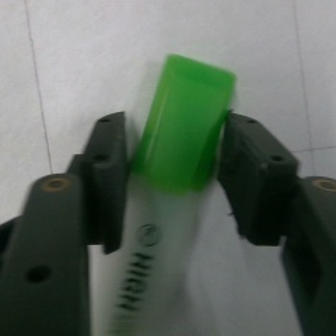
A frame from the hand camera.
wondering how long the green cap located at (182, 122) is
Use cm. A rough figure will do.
4
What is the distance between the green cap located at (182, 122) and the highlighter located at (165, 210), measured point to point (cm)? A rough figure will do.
3
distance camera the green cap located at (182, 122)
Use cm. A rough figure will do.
10
